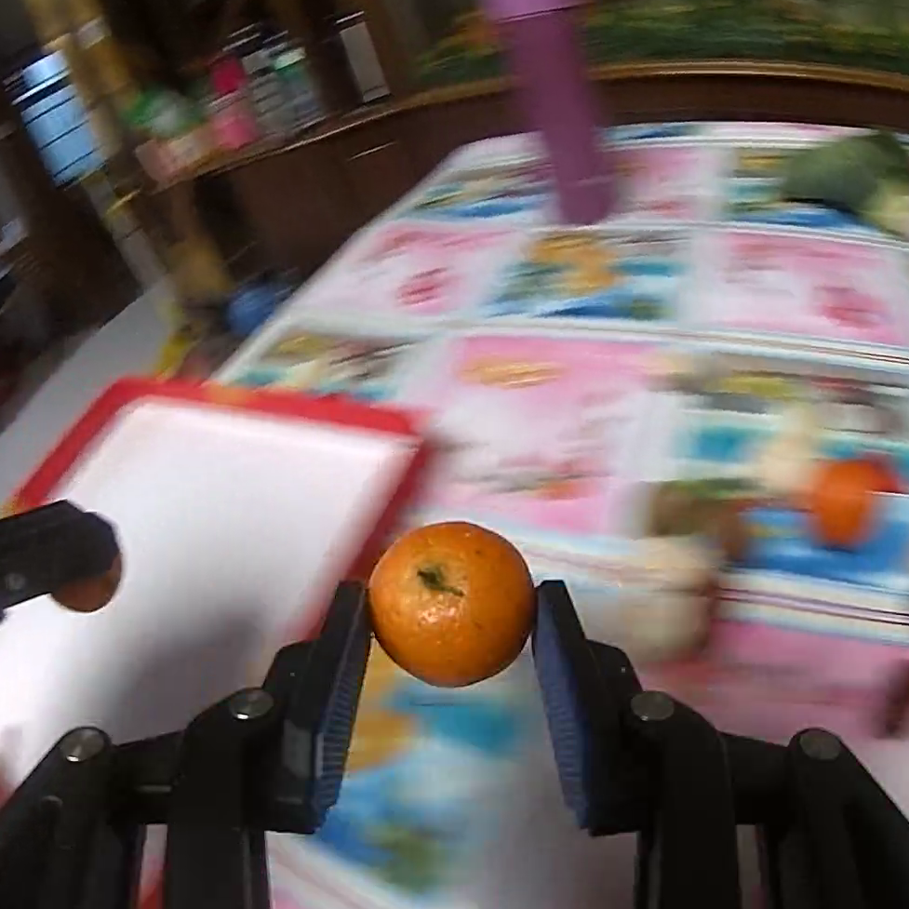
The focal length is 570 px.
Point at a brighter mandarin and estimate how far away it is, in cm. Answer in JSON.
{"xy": [451, 602], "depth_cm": 10.6}
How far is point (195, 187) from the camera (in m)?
1.74
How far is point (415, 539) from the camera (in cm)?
11.7
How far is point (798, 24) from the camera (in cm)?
77.2
